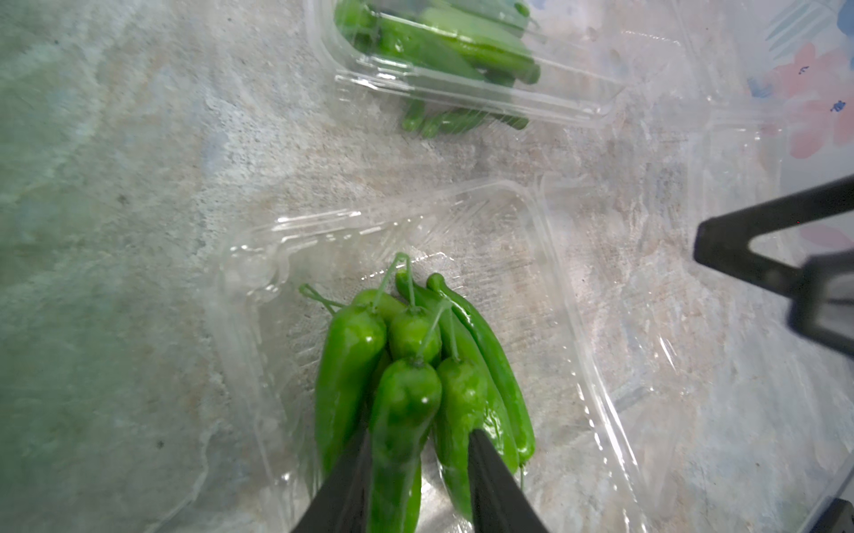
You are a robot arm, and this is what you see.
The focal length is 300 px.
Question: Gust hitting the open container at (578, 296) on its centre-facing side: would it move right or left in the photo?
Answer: right

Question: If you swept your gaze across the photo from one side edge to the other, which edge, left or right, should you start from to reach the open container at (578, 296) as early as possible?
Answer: right

